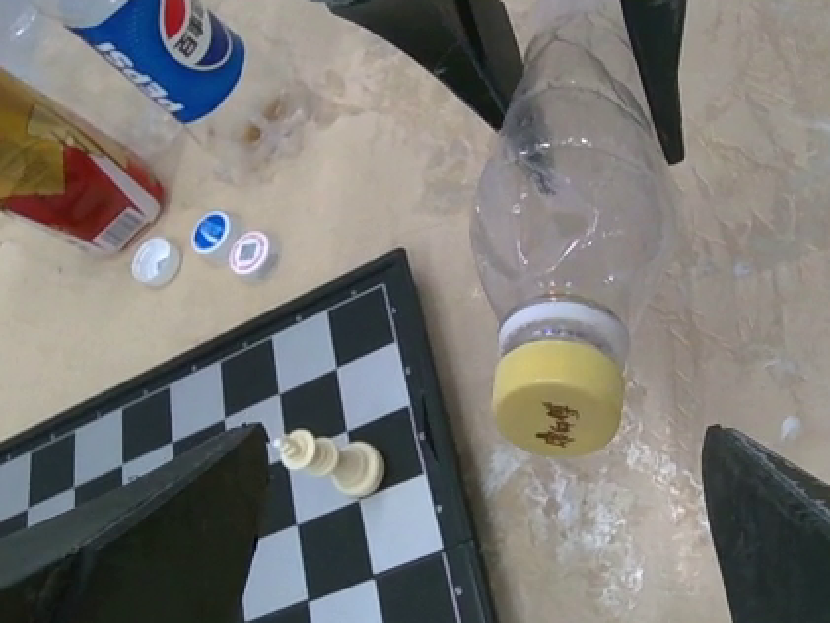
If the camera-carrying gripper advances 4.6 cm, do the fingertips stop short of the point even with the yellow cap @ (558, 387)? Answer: No
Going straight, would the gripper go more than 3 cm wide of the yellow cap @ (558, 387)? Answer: No
